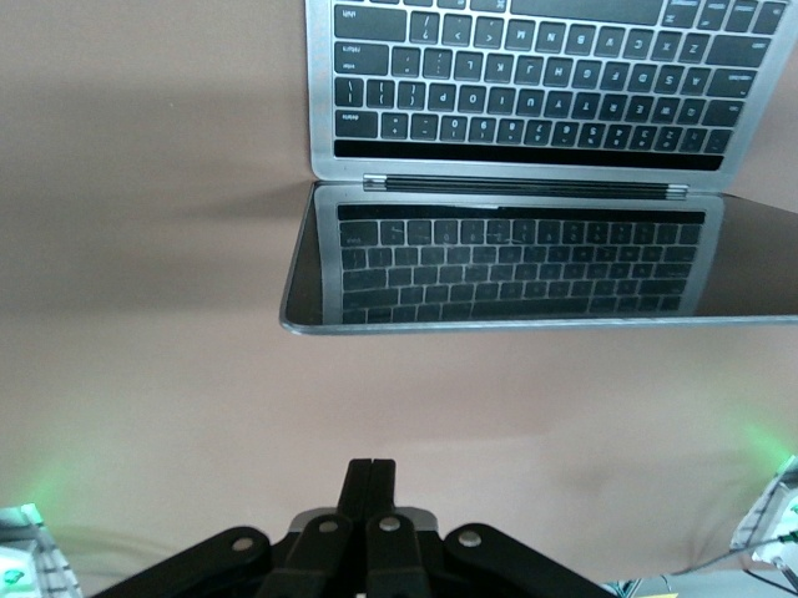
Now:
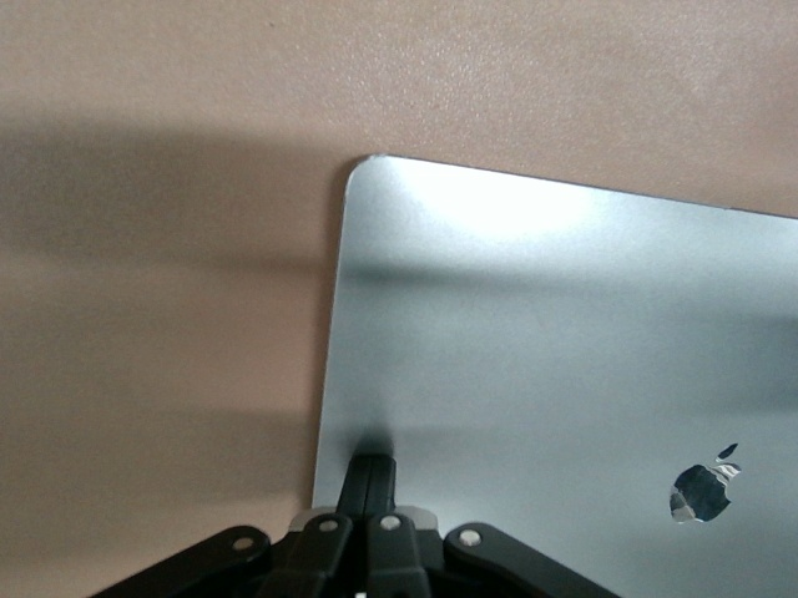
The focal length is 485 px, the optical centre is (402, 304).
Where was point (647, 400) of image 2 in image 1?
out of view
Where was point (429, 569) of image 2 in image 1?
on the gripper
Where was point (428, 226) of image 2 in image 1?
out of view
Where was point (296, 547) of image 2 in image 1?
on the gripper
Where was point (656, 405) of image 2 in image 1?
out of view
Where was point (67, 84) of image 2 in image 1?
out of view
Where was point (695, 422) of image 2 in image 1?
out of view
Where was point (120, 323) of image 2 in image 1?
out of view
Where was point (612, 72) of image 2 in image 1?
out of view
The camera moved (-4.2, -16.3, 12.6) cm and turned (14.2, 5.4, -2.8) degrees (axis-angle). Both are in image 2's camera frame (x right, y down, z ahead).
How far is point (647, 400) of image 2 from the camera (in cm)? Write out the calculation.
Match in image 1: out of view, so can't triangulate
Depth ≈ 17.8 cm
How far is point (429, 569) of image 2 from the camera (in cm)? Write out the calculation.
Match in image 1: it moves with the camera, so can't triangulate
Depth ≈ 10.6 cm
